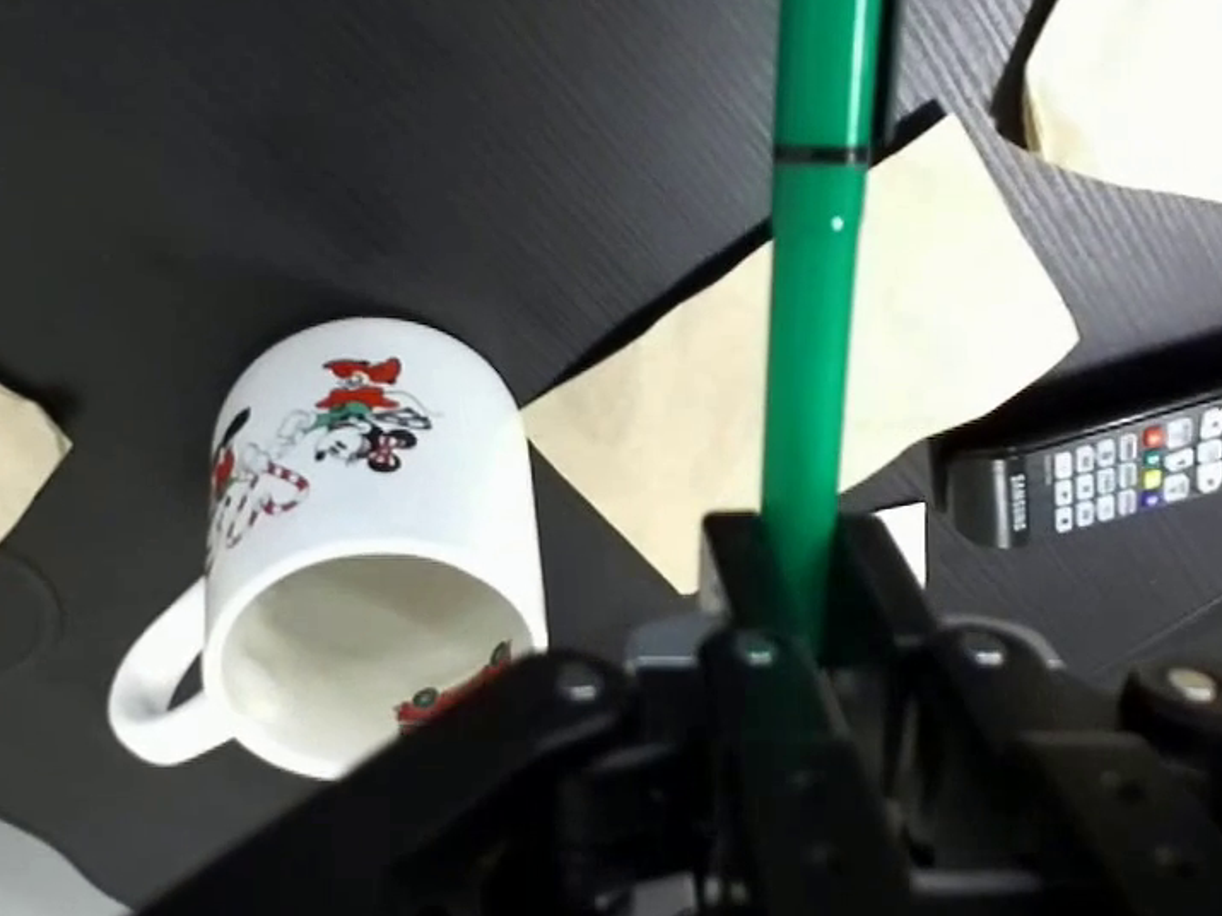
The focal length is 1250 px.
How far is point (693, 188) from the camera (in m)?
0.37
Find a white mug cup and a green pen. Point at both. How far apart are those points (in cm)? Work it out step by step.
White mug cup: at (381, 498), depth ≈ 31.5 cm
Green pen: at (819, 224), depth ≈ 14.2 cm
Gap across the image ≈ 8.3 cm
Depth gap = 31.5 − 14.2 = 17.3 cm
Straight-line distance = √(gap across the image² + depth gap²) = √(8.3² + 17.3²) = 19.2 cm
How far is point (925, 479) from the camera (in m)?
0.46
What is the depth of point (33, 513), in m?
0.41
